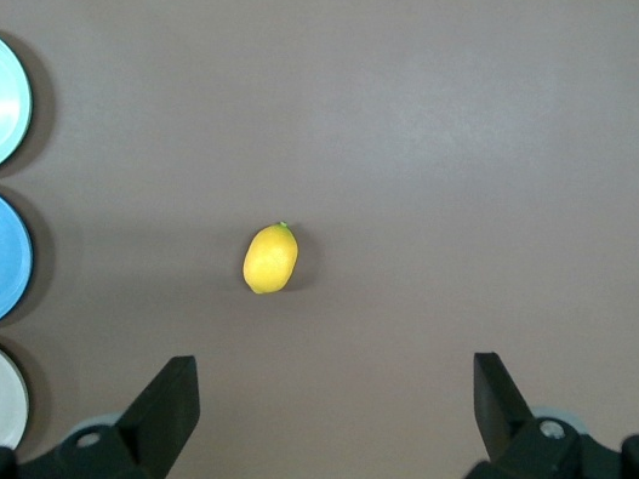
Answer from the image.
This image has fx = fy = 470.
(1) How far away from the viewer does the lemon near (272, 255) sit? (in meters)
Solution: I'd estimate 0.560 m.
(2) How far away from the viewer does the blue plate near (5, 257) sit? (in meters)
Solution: I'd estimate 0.602 m.
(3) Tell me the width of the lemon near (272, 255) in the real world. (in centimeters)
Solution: About 5.9 cm, judging by the image.
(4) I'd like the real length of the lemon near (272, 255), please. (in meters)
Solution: Probably 0.090 m.
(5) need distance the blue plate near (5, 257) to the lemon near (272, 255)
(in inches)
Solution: The distance is about 14.1 in.
